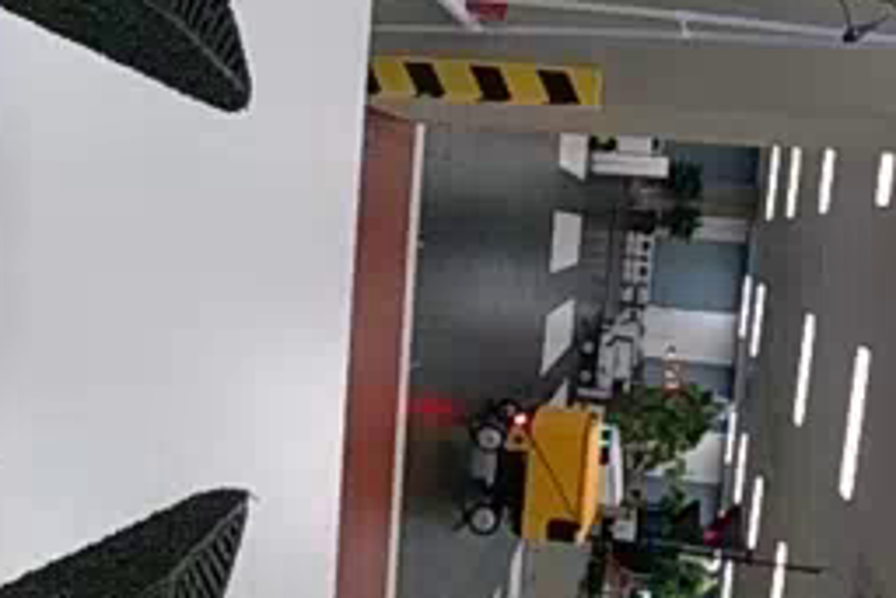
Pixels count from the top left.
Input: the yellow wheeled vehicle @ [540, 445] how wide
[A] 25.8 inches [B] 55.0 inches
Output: A
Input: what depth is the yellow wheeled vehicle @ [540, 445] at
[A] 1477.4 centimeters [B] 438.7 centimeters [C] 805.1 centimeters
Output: B
